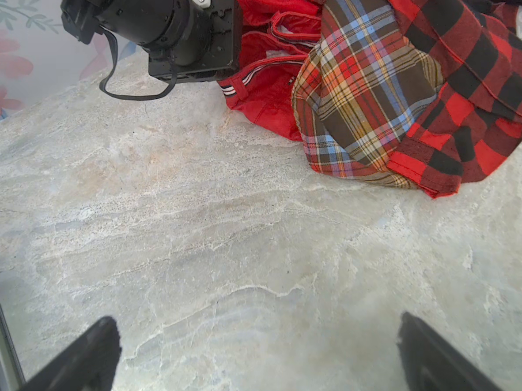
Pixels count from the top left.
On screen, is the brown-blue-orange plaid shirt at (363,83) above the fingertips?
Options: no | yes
yes
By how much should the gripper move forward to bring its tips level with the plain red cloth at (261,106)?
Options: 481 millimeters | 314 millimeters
314 millimeters
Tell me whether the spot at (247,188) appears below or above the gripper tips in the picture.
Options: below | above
above
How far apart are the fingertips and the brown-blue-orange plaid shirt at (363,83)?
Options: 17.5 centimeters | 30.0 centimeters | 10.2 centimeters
30.0 centimeters
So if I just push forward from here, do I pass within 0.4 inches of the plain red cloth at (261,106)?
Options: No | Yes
No
